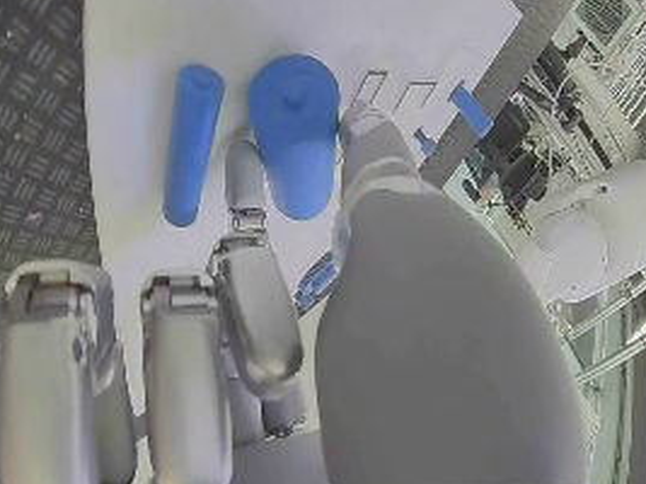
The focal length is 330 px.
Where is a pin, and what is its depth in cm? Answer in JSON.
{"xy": [192, 141], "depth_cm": 9.7}
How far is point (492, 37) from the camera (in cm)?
26.6
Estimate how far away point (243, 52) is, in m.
0.106
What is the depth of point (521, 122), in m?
1.482
